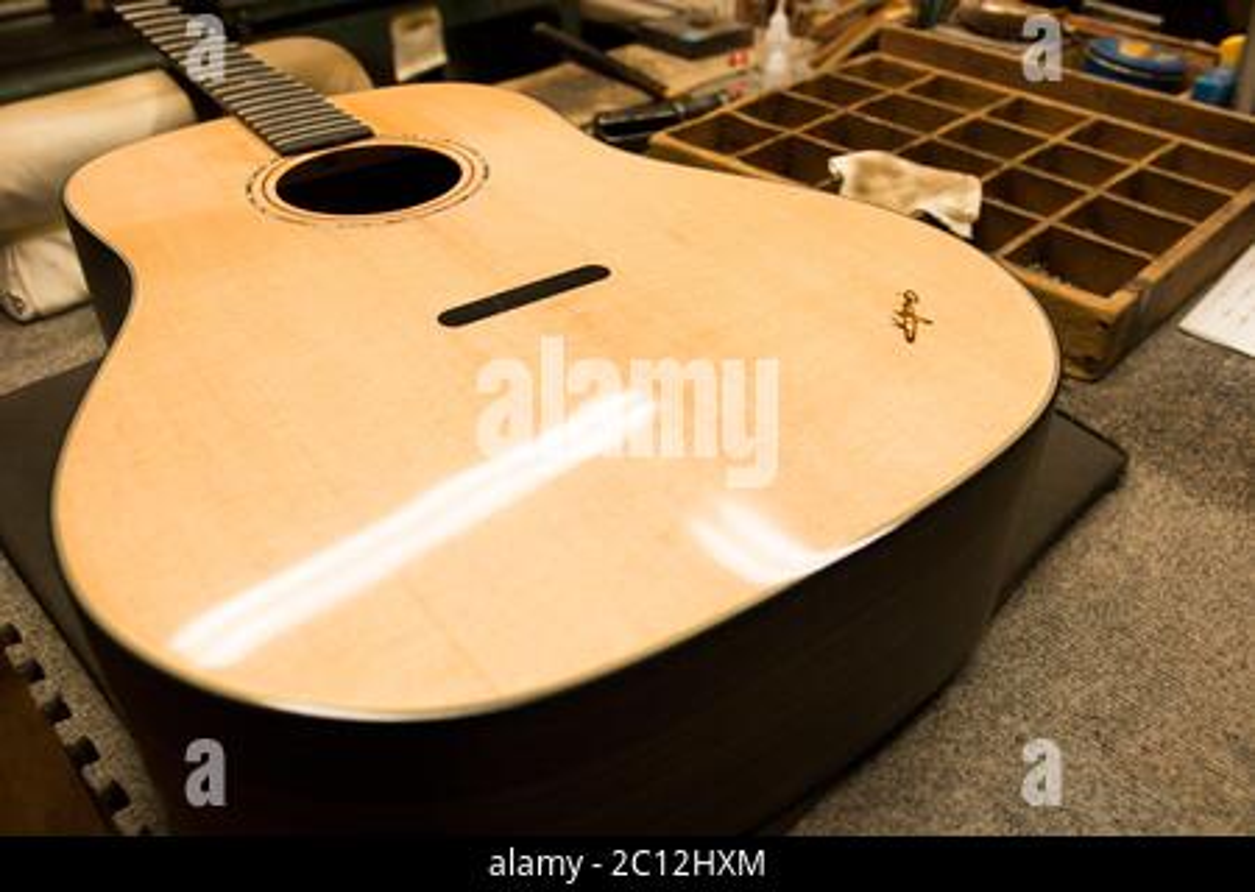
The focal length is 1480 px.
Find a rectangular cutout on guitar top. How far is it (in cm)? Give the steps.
Pixel: (522, 296)
Edge pixels: (439, 321), (606, 268)
Size in the image = √((606 − 439)² + (321 − 268)²) = 175 px
Actual size ≈ 8.0 cm
Distance from the camera = focal length × actual size ÷ size in the image = 1480 × 8.0 ÷ 175 = 67.7 cm
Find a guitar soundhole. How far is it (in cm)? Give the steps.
Pixel: (369, 179)
Edge pixels: (274, 188), (461, 171)
Size in the image = √((461 − 274)² + (188 − 171)²) = 188 px
Actual size ≈ 10.8 cm
Distance from the camera = focal length × actual size ÷ size in the image = 1480 × 10.8 ÷ 188 = 85.0 cm
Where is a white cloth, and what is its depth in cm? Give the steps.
Pixel: (910, 188)
Edge pixels: (829, 165), (980, 207)
Size in the image = √((980 − 829)² + (207 − 165)²) = 157 px
Actual size ≈ 9.5 cm
Distance from the camera = focal length × actual size ÷ size in the image = 1480 × 9.5 ÷ 157 = 89.6 cm
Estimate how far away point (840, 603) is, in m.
0.56
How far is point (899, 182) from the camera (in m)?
0.90
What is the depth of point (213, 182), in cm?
80.0
